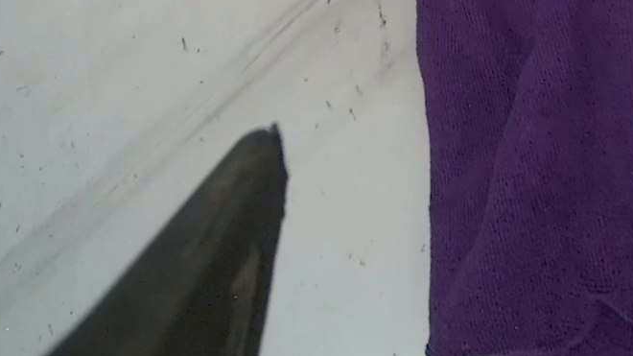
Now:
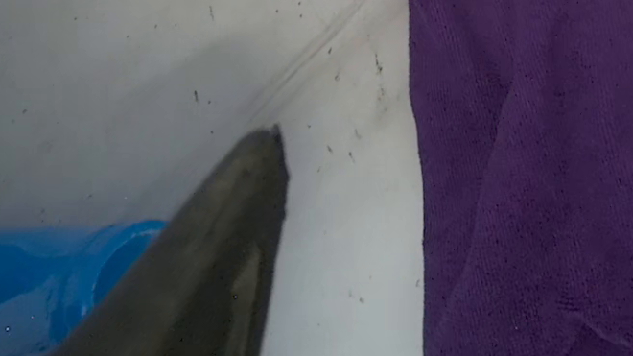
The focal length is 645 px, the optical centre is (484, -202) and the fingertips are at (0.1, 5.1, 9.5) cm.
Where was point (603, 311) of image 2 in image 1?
[629, 294]
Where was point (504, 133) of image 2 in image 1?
[521, 99]
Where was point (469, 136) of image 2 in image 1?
[482, 99]
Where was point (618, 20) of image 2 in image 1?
out of view
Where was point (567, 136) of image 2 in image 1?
[593, 106]
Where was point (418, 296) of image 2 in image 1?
[424, 263]
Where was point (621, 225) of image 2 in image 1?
out of view
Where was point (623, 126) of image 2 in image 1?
out of view
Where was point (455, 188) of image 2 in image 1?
[466, 153]
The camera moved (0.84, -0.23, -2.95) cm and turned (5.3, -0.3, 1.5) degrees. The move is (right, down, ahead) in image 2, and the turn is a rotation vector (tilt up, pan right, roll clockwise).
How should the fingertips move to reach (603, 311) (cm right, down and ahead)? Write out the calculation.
In image 1: (629, 294)
Lens distortion: small
With the camera's turn undone = (629, 294) rotated by (-5.3, 0.3, -1.5) degrees = (659, 393)
Disparity in y = 393 − 311 = 82 px
Pixels from centre = 393 − (-202) = 595 px
Depth = (focal length × move down − pixels from centre × move ahead) ÷ disparity = (645 × (-0.23) − 595 × (-2.95)) ÷ 82 = (-148.35 − (-1755.25)) ÷ 82 = 1606.9 ÷ 82 = 19.6 cm
Right of the camera ≈ 3.6 cm
Down from the camera ≈ 14.5 cm
From the fingertips = (right, down, depth) − fingertips = (3.6, 14.5, 19.6) − (0.1, 5.1, 9.5) = (3.5, 9.4, 10.1) cm
Between the fingers? no
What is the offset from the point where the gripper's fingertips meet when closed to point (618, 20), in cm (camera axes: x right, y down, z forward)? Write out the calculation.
In image 1: out of view, so can't triangulate
Depth by eye ≈ 22.3 cm
Right of the camera ≈ 4.6 cm
Down from the camera ≈ 7.2 cm
From the fingertips = (right, down, depth) − fingertips = (4.6, 7.2, 22.3) − (0.1, 5.1, 9.5) = (4.5, 2.1, 12.8) cm
Between the fingers? no
